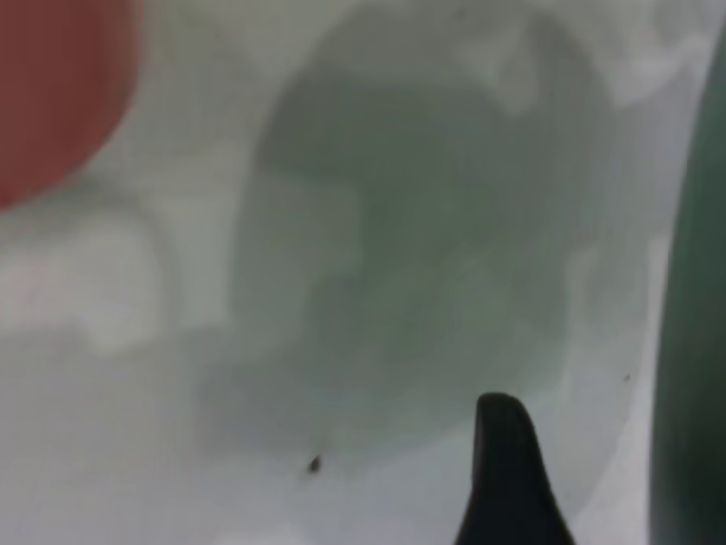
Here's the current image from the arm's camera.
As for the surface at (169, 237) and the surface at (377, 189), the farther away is the surface at (377, 189).
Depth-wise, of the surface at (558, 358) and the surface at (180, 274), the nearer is the surface at (180, 274).
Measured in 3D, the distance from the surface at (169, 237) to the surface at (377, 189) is 7cm.
